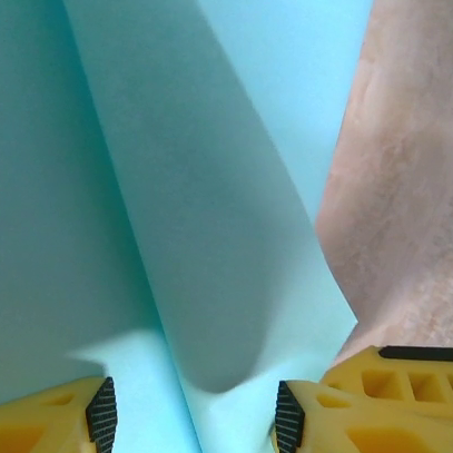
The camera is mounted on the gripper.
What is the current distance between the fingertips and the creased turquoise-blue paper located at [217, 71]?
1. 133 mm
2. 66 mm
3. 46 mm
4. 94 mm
2.
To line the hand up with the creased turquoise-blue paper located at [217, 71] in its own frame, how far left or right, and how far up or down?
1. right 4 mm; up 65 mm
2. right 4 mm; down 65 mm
1.
